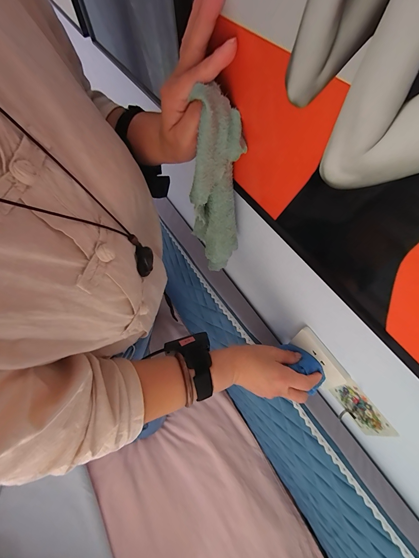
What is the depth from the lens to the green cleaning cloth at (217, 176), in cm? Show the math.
Edge pixels: (215, 81), (215, 270)
Real size across the view: about 23.0 cm
Size in pixels = 270 - 81 = 189 px
Focal length: about 270 px
Distance from the camera = focal length * real size / size in pixels = 270 * 23.0 / 189 = 32.9 cm
